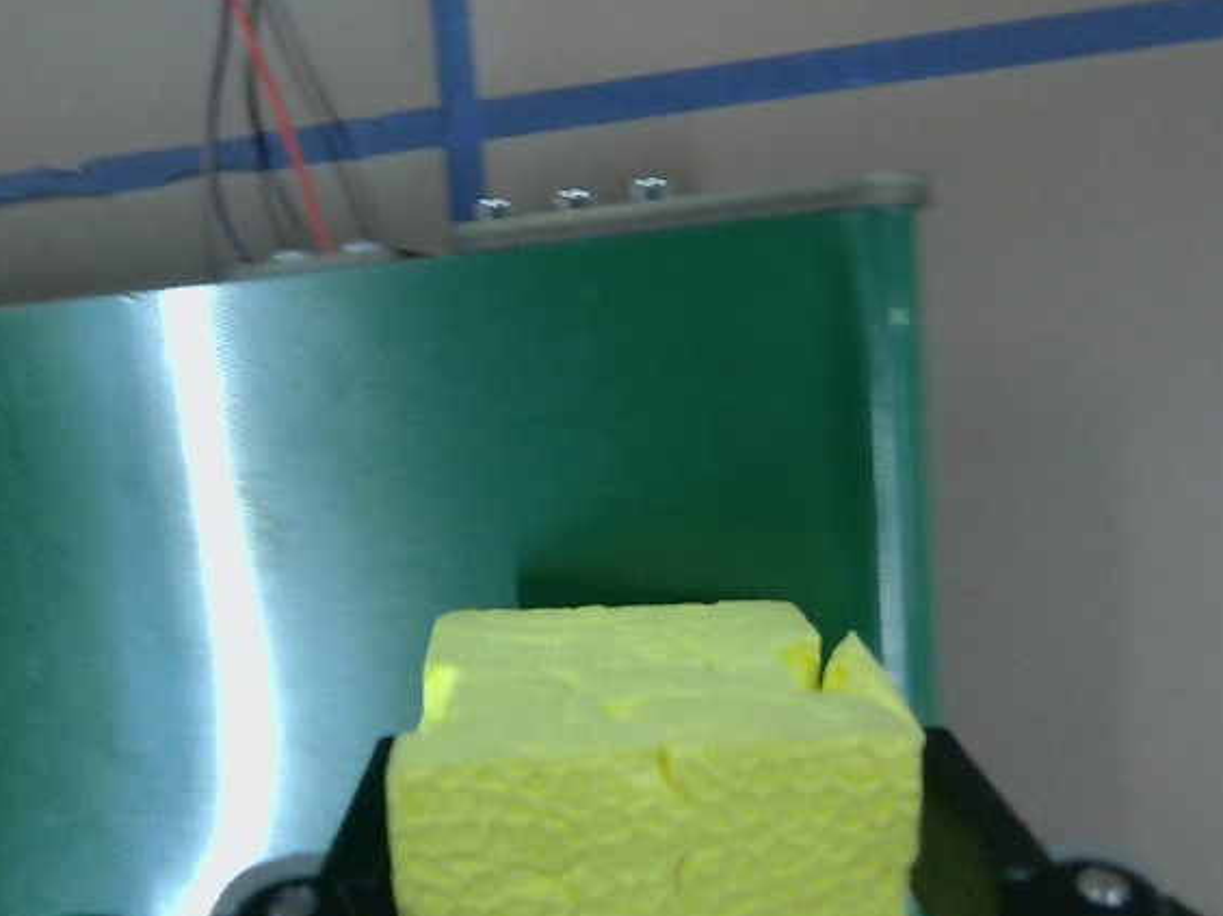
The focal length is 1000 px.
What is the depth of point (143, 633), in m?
0.20
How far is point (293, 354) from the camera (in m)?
0.19
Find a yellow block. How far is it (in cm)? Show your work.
Position in the image: (611, 767)
Opposite edges: (390, 766), (918, 766)
Span in the image = 918 - 390 = 528 px
True span: about 6.8 cm
Distance = focal length * true span / span in the image = 1000 * 6.8 / 528 = 12.9 cm
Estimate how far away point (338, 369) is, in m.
0.18
